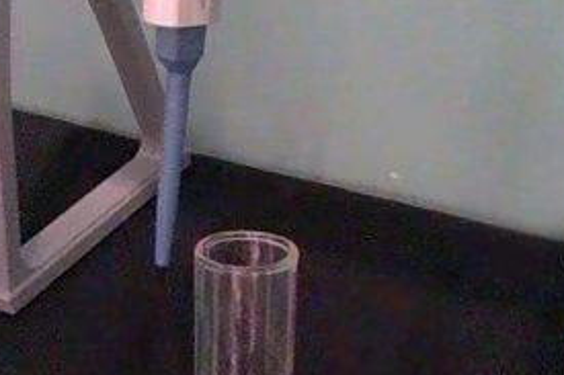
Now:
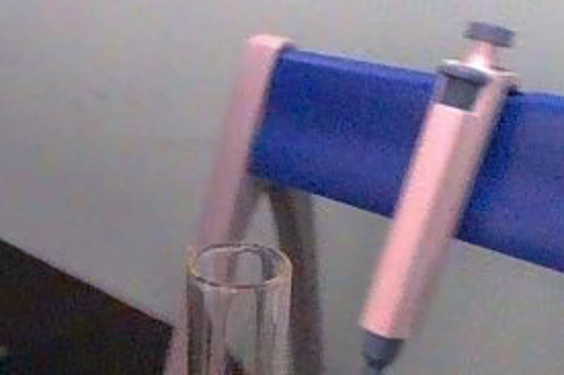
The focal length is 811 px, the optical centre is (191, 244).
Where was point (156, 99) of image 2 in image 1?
out of view
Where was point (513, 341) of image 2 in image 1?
[363, 20]
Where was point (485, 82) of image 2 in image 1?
out of view
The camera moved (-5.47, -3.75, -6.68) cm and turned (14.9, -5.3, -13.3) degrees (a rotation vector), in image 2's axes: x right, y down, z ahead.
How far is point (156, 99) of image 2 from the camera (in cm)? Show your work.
In image 1: out of view, so can't triangulate
Depth: about 65.6 cm
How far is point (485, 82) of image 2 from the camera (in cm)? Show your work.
In image 1: out of view, so can't triangulate
Depth: about 31.8 cm
